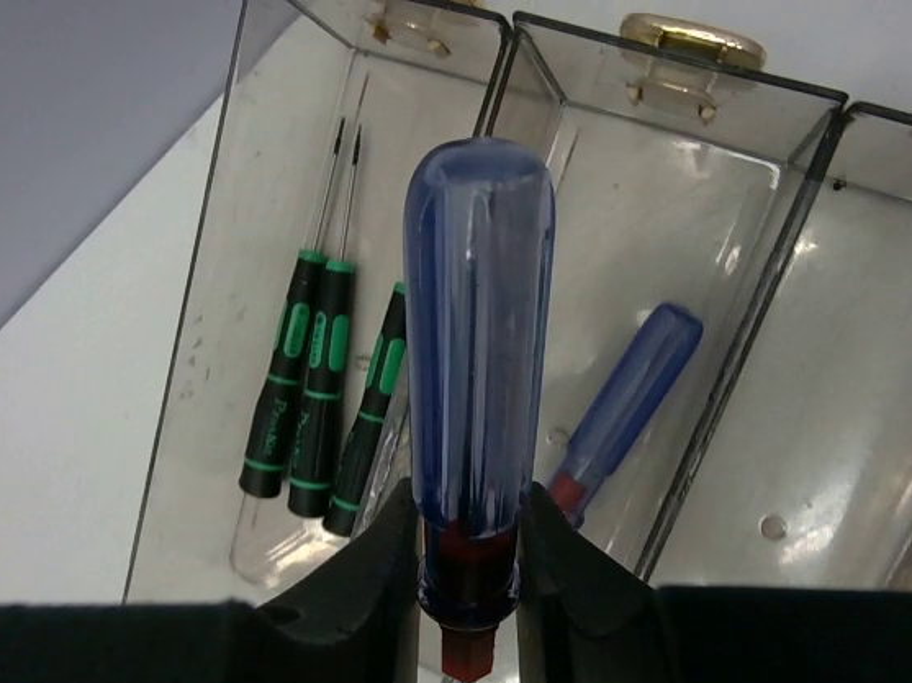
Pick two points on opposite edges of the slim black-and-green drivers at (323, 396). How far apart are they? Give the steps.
Physical size ≈ 9.9 cm
Endpoints: (304, 516), (346, 262)
Size in pixels = √((346 - 304)² + (516 - 262)²) = 257 px
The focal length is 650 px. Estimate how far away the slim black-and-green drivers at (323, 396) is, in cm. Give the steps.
Depth = focal length · physical size / size in pixels = 650 · 9.9 / 257 = 25.0 cm
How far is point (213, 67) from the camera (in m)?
0.25
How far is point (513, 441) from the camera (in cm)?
10.0
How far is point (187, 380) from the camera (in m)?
0.22
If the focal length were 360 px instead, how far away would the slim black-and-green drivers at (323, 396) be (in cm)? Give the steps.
Depth = focal length · physical size / size in pixels = 360 · 9.9 / 257 = 13.9 cm
